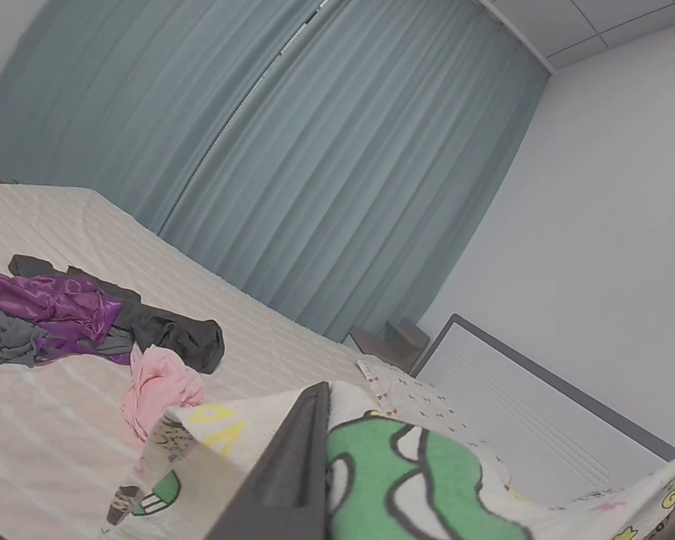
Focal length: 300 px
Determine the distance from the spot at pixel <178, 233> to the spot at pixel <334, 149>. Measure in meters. Best guess: 1.0 metres.
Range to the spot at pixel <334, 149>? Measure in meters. It's roughly 1.6 metres from the lens.
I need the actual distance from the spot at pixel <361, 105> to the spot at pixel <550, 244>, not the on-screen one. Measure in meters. About 1.3 metres apart.
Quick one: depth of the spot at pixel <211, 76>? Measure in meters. Around 1.4 metres.
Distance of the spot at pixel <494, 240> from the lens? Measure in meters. Close to 1.7 metres.
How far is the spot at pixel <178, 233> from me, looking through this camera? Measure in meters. Looks like 1.5 metres.
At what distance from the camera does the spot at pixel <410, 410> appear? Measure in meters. Roughly 1.0 metres from the viewpoint.
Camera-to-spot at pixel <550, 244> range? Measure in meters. Somewhere near 1.3 metres.
